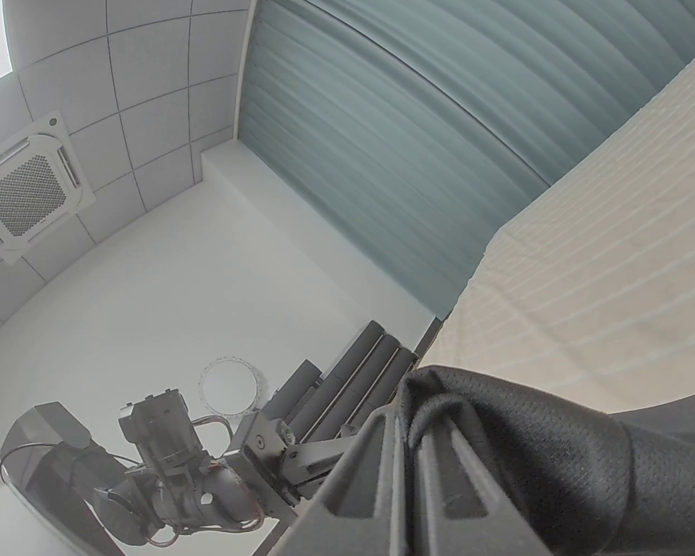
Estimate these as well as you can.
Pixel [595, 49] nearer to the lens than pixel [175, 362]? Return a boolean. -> true
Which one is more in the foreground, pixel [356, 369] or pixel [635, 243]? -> pixel [635, 243]
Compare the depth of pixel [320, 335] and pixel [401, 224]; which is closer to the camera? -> pixel [401, 224]
